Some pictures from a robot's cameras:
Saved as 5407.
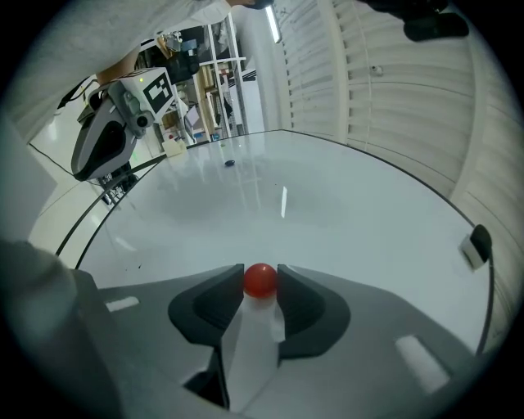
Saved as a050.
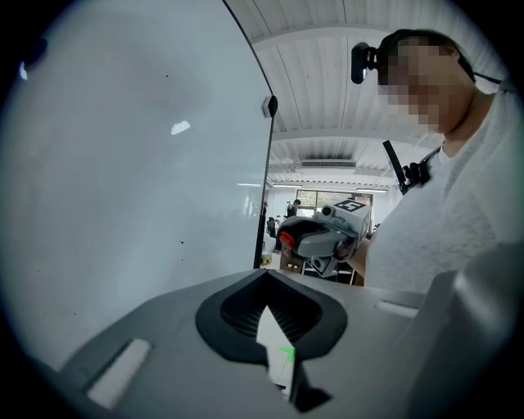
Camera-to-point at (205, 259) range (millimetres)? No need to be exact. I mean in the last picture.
The depth of the point at (205, 259) is 222 mm.
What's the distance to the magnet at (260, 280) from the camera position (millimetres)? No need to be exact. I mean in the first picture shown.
The magnet at (260, 280) has a depth from the camera of 106 mm.
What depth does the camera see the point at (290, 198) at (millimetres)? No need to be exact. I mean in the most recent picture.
The distance from the camera to the point at (290, 198) is 4158 mm.
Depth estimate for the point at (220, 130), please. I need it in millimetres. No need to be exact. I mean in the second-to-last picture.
The camera is separated from the point at (220, 130) by 2384 mm.
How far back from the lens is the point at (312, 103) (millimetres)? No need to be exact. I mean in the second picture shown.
The picture puts the point at (312, 103) at a depth of 1446 mm.
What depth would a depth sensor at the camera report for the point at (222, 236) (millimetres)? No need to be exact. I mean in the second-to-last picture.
Measured from the camera, the point at (222, 236) is 150 mm away.
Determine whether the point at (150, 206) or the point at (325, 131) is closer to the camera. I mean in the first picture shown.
In the comparison between the point at (150, 206) and the point at (325, 131), the closer to the camera is the point at (150, 206).
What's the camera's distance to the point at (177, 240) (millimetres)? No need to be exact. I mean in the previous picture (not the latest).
Relative to the camera, the point at (177, 240) sits at a depth of 149 mm.
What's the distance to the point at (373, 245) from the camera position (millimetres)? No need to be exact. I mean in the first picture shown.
The camera sees the point at (373, 245) at a depth of 113 mm.
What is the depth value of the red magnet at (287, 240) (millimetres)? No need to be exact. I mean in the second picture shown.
The camera is separated from the red magnet at (287, 240) by 156 mm.
